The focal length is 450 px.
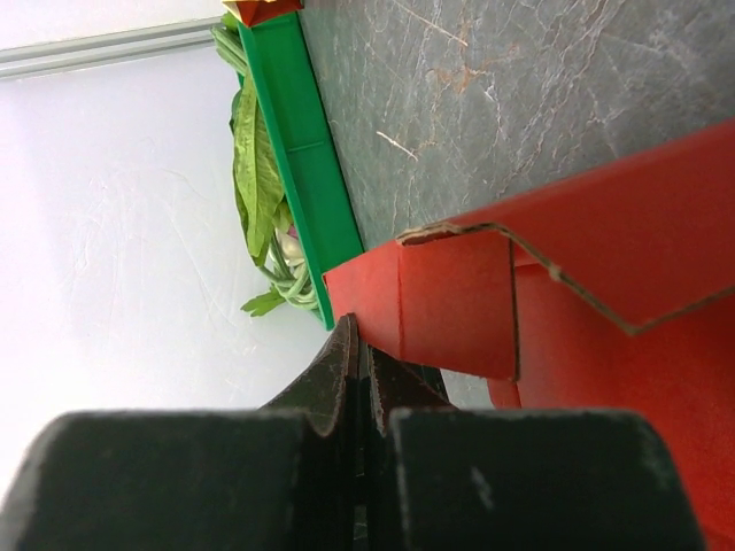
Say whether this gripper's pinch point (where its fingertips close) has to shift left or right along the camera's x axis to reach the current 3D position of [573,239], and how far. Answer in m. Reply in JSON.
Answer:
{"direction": "right", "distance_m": 0.037}

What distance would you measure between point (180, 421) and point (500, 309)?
3.06 inches

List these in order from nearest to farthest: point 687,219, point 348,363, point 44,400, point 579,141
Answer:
point 687,219 → point 348,363 → point 579,141 → point 44,400

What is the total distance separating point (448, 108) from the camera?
214 mm

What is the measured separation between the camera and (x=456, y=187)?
0.230 m

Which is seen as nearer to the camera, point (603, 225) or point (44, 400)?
point (603, 225)

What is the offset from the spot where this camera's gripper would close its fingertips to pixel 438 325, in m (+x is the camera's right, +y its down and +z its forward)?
(0.019, -0.007, -0.044)

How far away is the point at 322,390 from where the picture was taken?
8.9 cm

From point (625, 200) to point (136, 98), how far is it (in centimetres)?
78.3

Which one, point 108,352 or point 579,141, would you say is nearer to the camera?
point 579,141

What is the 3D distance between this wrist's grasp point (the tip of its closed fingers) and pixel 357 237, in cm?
32.5

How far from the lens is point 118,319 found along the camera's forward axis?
0.660 meters

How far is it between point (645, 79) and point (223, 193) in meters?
0.666

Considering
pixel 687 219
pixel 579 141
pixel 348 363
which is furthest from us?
pixel 579 141

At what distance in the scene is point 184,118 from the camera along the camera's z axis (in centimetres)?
70.5

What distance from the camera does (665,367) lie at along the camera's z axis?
0.140 m

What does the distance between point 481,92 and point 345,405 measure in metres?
0.151

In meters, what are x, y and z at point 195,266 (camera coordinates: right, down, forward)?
(-0.260, -0.014, 0.687)

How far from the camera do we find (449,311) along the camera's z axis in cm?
10.4

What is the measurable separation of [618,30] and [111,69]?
0.781m

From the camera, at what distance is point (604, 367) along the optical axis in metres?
0.165

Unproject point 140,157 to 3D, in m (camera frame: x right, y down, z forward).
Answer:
(-0.347, -0.183, 0.688)

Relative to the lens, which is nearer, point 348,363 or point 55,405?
point 348,363

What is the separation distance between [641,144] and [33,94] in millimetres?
828

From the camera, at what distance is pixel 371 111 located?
32.3 cm

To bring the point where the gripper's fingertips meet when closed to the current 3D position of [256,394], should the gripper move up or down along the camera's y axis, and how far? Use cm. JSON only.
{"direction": "down", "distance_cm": 16.2}

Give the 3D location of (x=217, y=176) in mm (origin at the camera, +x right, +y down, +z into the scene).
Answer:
(-233, -158, 706)
